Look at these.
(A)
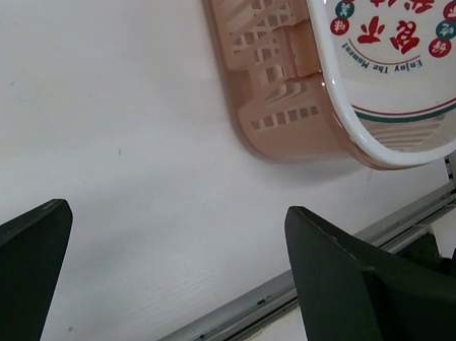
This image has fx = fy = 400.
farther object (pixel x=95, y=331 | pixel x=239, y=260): pixel x=239, y=260
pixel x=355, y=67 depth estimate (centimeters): 40
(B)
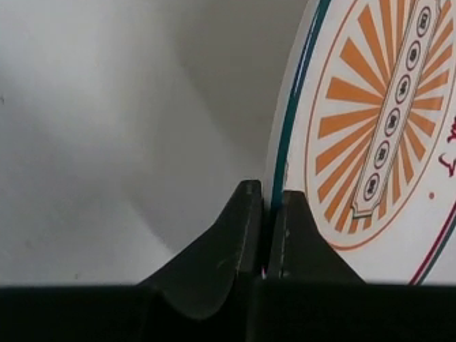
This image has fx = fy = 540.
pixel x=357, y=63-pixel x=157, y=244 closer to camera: pixel x=357, y=63
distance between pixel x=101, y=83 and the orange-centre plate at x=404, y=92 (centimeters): 12
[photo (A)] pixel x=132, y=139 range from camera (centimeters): 38
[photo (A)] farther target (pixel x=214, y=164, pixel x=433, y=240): pixel x=433, y=240
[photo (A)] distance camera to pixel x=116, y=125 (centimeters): 37
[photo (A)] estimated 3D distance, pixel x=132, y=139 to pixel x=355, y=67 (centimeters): 23
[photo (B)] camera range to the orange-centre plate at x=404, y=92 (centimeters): 21
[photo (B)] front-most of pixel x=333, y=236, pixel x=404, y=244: pixel x=333, y=236
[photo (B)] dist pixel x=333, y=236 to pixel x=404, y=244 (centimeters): 6
